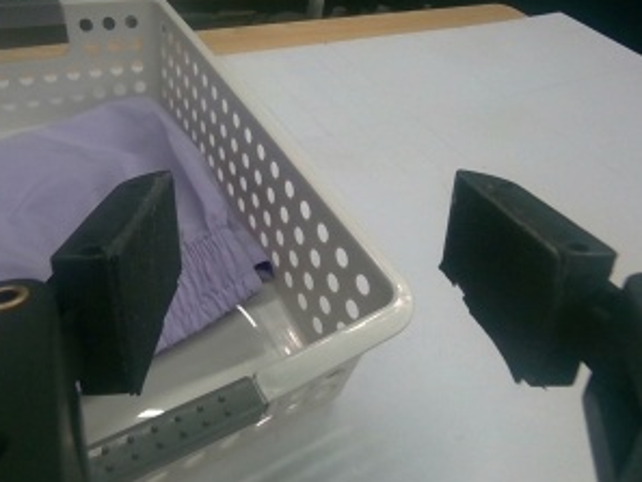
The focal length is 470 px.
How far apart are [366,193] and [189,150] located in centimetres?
13.0

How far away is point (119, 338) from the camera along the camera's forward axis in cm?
7.5

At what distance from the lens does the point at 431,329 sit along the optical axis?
0.856ft

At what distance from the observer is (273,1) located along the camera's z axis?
6.010 feet

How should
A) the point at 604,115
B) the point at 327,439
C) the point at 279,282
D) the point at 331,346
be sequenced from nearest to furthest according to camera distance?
the point at 331,346 < the point at 327,439 < the point at 279,282 < the point at 604,115

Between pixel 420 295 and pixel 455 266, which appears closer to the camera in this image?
pixel 455 266

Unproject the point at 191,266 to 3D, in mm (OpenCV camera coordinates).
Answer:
(-61, 12, 218)

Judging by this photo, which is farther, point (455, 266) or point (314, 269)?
point (314, 269)

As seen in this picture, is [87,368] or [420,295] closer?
[87,368]

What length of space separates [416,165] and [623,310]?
0.306 metres

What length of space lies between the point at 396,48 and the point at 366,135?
0.627 feet

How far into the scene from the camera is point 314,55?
1.565 ft

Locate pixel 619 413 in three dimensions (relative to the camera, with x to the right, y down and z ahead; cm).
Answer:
(4.3, 2.5, 7.0)

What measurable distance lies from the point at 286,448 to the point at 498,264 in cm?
14.5

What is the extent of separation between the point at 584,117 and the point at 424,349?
359 mm

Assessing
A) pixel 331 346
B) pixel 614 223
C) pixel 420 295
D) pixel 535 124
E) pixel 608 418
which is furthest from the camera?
pixel 535 124

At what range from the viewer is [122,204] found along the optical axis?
0.287ft

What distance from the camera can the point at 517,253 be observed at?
3.45 inches

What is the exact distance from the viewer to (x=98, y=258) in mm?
70

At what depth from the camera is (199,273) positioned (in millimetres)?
217

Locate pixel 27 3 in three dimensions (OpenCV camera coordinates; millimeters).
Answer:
(-180, -146, 272)

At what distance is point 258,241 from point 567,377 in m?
0.193

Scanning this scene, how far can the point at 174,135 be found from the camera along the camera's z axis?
0.270m
